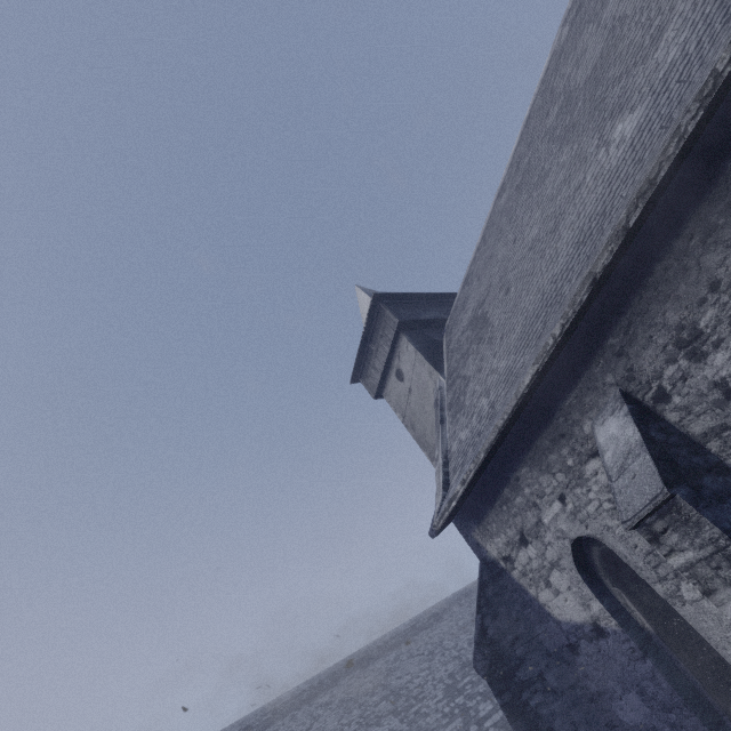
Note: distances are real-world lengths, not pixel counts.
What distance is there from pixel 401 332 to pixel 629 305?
905cm

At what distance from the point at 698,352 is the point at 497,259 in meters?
5.80

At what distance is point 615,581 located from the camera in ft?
18.4

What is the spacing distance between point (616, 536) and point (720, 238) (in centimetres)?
400

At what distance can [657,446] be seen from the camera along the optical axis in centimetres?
403

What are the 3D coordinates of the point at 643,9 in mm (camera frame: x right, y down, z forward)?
(4037, -5164, 5305)

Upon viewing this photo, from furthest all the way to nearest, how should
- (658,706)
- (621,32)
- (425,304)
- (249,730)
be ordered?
(249,730)
(425,304)
(621,32)
(658,706)

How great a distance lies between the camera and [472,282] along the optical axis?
1136cm

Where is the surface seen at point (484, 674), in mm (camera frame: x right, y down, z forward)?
(2102, 5442, 6438)

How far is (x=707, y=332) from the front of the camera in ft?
13.3

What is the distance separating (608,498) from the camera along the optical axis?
5215 millimetres

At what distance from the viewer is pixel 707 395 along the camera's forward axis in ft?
13.5

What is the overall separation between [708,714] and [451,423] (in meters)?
6.17

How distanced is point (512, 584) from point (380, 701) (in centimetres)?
1681

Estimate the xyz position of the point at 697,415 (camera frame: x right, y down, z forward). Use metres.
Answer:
(3.83, 0.57, 4.22)

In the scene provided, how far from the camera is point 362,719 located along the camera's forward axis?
1725cm

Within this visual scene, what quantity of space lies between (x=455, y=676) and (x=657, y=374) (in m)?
21.0

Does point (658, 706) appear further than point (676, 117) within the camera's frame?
Yes

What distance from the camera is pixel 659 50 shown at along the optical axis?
4652mm

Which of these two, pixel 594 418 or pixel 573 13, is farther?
pixel 573 13

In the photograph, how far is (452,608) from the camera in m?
24.2

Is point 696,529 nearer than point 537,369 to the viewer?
Yes

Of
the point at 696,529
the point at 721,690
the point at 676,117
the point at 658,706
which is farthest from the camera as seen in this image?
the point at 658,706
